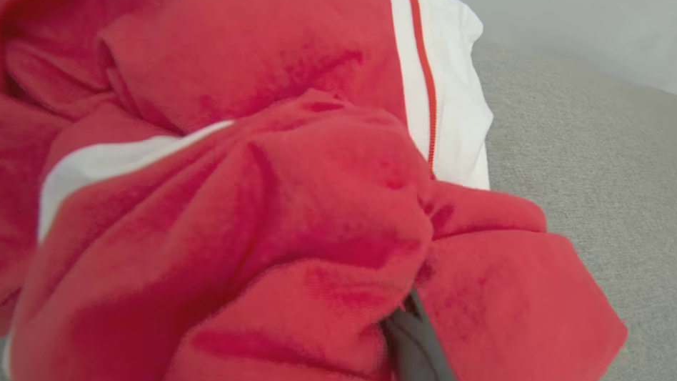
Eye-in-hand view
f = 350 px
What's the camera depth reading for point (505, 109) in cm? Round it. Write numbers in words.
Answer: Twenty-one centimetres
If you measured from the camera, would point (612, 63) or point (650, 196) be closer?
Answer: Point (650, 196)
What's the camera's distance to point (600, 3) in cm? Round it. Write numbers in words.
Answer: Forty-six centimetres
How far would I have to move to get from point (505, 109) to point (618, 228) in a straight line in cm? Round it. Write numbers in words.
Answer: Nine centimetres
